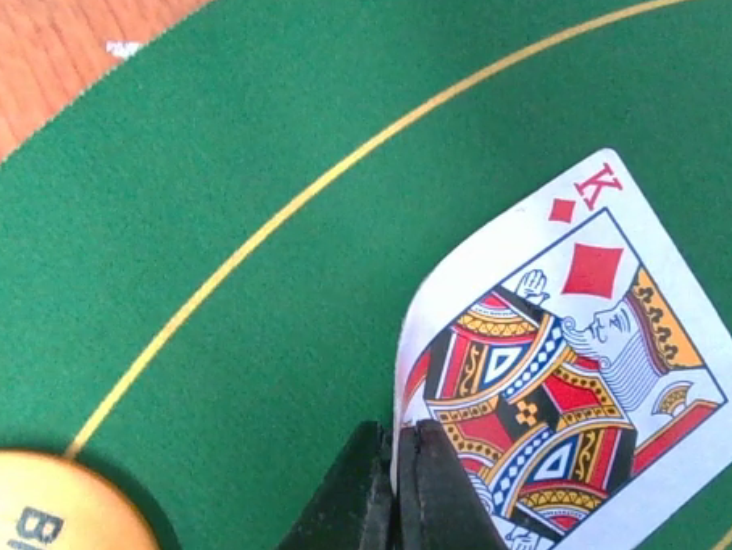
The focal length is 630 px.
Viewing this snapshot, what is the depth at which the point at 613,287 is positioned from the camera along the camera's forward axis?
0.370ft

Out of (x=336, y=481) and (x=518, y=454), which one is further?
(x=518, y=454)

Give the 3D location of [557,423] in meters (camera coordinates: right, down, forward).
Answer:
(0.033, 0.026, 0.110)

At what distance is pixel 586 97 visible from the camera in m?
0.12

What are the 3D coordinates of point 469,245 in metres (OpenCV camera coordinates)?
(0.018, -0.005, 0.109)

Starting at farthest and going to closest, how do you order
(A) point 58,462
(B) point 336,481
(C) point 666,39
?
(C) point 666,39 > (A) point 58,462 > (B) point 336,481

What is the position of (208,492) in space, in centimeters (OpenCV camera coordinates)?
(-2.4, 3.3, 10.1)

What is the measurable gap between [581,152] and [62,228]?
9.0cm

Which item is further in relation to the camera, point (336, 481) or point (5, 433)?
point (5, 433)

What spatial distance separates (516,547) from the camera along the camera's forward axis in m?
0.11

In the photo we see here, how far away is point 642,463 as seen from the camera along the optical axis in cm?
11.2

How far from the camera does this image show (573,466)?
110mm

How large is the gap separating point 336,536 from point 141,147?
69mm

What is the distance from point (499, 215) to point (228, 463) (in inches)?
2.40

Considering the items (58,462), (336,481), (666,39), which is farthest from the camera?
(666,39)

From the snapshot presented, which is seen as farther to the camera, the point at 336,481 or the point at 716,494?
the point at 716,494

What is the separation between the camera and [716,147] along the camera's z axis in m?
0.12

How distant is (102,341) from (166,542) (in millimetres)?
32

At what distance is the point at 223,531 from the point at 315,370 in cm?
2.8

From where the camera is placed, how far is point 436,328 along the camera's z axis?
107 mm

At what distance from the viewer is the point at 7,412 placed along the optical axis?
0.10 metres

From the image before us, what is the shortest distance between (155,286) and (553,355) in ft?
0.22

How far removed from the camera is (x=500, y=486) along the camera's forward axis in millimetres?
107
